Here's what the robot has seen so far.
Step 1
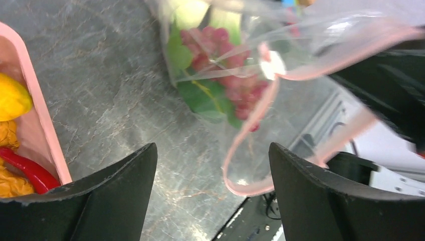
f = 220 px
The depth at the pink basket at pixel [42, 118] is 15 cm.
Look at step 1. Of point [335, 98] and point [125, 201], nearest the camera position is point [125, 201].
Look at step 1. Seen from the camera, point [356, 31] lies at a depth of 13 cm.
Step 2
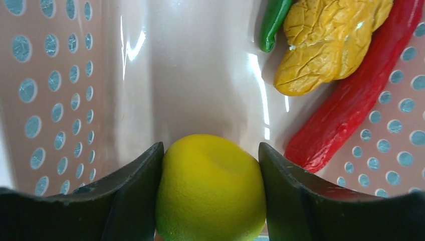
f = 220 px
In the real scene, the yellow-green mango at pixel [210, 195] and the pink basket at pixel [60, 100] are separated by 8 cm, point to point.
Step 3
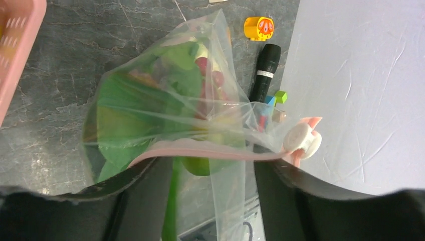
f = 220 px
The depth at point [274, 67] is 48 cm.
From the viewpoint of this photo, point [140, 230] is 8 cm away.
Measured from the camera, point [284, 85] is 63 cm away.
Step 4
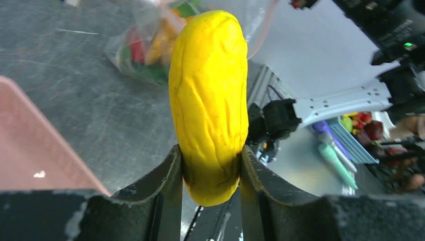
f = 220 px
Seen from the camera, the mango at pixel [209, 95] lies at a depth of 11 cm.
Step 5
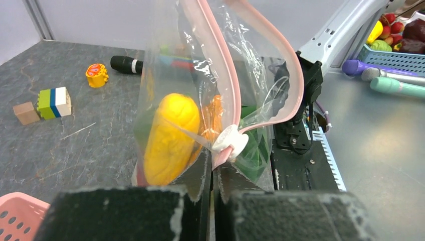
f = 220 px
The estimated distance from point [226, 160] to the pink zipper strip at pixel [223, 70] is 5 cm.
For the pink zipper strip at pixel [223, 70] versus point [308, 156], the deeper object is point [308, 156].
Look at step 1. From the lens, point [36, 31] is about 22 cm away.
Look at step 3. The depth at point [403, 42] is 47 cm.
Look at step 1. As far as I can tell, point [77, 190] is 7 cm from the camera.
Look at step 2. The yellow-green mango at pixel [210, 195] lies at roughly 10 cm from the camera.
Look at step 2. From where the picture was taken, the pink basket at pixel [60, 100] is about 10 cm away.
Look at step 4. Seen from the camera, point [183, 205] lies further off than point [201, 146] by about 30 cm.
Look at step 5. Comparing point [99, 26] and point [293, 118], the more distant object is point [99, 26].
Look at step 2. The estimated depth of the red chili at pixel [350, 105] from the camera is 15 cm.
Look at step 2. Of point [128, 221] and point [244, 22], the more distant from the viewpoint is point [244, 22].
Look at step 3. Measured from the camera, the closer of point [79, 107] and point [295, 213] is point [295, 213].
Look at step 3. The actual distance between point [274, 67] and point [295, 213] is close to 44 cm.
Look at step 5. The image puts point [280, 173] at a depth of 41 cm.
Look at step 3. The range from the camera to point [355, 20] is 53 cm.
